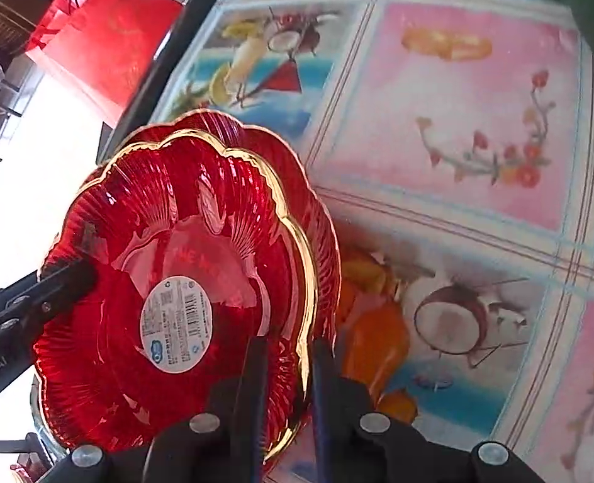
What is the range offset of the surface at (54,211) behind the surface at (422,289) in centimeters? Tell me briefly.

About 145.7 cm further away.

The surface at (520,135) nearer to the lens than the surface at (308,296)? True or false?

false

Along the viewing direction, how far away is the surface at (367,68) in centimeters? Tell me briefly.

About 20.6 cm.

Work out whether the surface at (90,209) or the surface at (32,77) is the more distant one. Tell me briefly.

The surface at (32,77).

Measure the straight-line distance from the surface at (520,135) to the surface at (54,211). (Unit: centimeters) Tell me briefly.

That's roughly 195.1 cm.

